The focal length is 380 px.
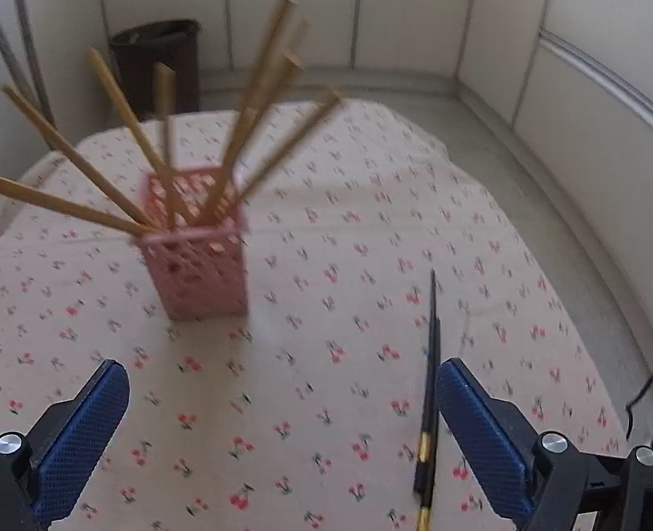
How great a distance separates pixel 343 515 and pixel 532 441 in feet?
0.615

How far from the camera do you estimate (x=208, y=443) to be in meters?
0.230

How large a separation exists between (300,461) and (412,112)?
1.180 m

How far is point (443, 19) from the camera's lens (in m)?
1.055

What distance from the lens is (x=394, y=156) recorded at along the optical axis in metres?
0.467

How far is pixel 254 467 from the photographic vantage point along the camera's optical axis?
22.4cm

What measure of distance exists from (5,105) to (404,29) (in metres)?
1.165

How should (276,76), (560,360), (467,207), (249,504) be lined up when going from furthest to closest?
1. (467,207)
2. (560,360)
3. (249,504)
4. (276,76)

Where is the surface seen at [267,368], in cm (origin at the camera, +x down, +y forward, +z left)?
(7.7, 27.4, 4.3)

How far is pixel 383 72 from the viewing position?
3.956ft

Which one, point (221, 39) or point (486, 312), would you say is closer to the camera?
point (486, 312)

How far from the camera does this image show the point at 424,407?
26.3cm

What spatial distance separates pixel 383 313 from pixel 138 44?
34.26 inches

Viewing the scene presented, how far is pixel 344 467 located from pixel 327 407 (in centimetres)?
4.7

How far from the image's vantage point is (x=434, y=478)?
226 mm

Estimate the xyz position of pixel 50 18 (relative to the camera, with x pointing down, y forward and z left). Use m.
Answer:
(-0.572, 0.559, 0.614)

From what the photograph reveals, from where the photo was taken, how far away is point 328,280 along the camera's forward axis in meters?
0.337

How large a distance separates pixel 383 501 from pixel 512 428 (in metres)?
0.184

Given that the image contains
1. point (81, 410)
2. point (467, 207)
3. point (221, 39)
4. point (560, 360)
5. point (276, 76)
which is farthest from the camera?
point (221, 39)

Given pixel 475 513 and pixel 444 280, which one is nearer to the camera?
pixel 475 513

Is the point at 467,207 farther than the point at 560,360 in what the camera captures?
Yes

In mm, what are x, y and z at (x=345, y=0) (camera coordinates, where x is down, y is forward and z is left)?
(-822, 980, -83)

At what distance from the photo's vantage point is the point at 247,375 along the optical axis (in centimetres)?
26.9
